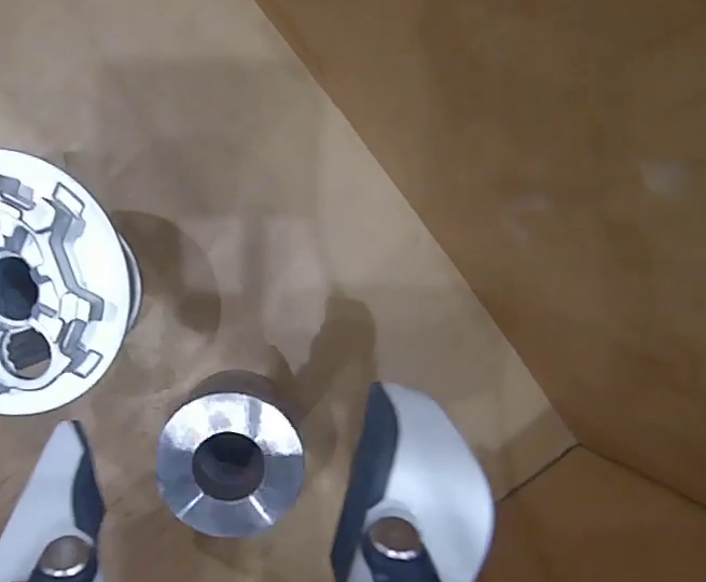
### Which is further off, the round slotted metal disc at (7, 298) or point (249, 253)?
Point (249, 253), I'd say.

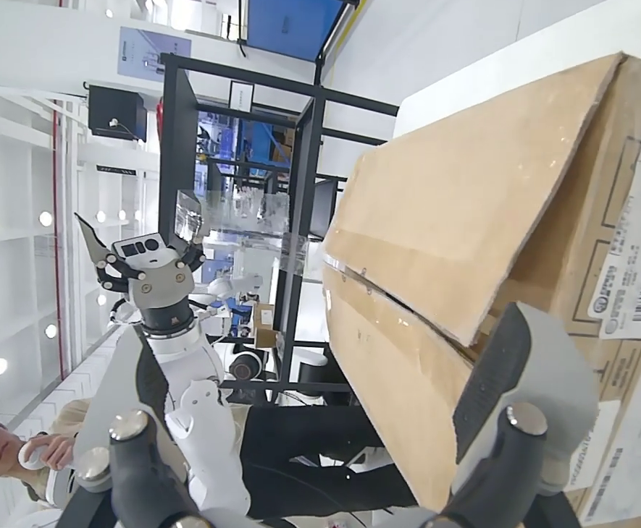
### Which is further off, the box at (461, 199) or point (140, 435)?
The box at (461, 199), I'd say.

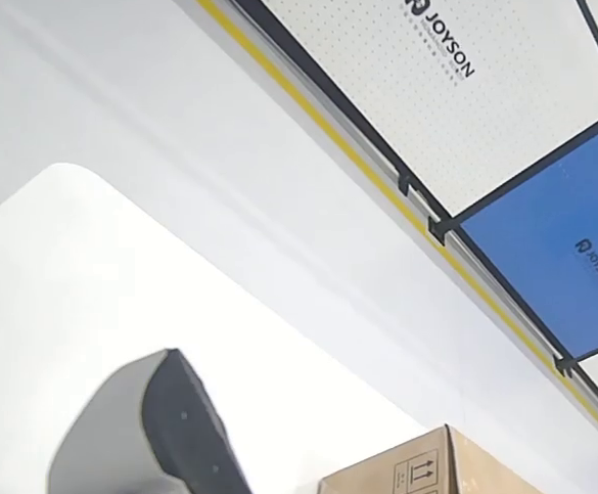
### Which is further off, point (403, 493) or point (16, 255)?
Point (16, 255), I'd say.

